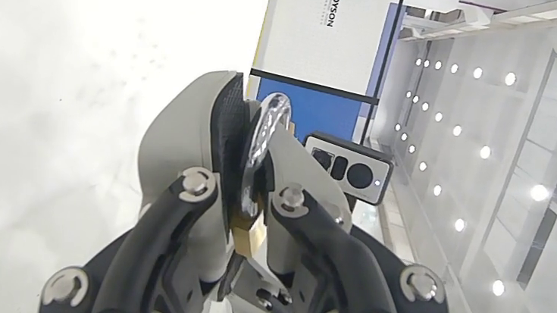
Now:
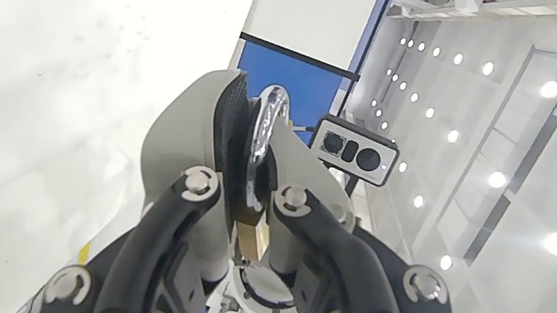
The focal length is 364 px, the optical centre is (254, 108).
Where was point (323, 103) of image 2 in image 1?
[346, 131]
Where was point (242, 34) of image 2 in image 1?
[254, 70]
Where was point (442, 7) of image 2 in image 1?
[453, 24]
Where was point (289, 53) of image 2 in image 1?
[304, 84]
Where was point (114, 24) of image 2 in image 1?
[126, 53]
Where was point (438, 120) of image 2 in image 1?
[467, 138]
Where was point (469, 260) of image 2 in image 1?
[523, 282]
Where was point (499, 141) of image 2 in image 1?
[534, 152]
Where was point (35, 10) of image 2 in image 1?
[52, 40]
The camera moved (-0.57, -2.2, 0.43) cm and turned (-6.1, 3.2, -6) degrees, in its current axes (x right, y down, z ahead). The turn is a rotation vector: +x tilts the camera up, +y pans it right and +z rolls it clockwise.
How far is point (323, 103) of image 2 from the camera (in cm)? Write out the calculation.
Match in image 1: (346, 131)
Lens distortion: small
With the camera's turn undone = (346, 131) rotated by (6.1, -3.2, 6) degrees = (324, 101)
Shift in y = 101 - 103 = -2 px, too small to triangulate
Estimated depth: about 327.2 cm
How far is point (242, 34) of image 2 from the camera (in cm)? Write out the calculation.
Match in image 1: (254, 70)
Lens distortion: small
With the camera's turn undone = (254, 70) rotated by (6.1, -3.2, 6) degrees = (240, 29)
Shift in y = 29 - 34 = -5 px, too small to triangulate
Estimated depth: about 332.1 cm
